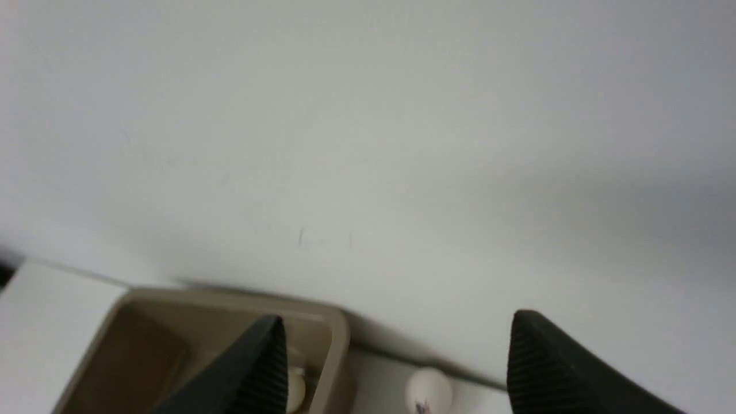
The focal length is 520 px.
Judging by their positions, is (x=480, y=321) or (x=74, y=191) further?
(x=74, y=191)

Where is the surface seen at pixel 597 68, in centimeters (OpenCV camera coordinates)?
(5.7, -3.9, 13.7)

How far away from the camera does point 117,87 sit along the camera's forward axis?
24.9 centimetres

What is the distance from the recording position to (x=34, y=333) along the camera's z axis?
0.754m

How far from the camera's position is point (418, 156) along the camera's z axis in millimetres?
205

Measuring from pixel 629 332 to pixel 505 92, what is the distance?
0.561 feet

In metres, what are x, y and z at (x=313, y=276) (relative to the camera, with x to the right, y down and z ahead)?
(-0.049, 0.045, 0.389)

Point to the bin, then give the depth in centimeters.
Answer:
(201, 302), 49.3 centimeters

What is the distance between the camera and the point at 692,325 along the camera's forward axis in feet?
0.772

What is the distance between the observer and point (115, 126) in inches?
11.39

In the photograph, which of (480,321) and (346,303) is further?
(346,303)

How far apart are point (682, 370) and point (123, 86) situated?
32.0 cm

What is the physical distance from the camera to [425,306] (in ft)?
1.152

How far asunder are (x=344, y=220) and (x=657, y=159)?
0.165m

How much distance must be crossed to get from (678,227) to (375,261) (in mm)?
175

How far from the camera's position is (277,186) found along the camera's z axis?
0.914 ft

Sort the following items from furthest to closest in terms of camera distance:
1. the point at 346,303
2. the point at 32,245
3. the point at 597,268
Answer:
1. the point at 32,245
2. the point at 346,303
3. the point at 597,268

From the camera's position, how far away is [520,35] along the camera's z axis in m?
0.137
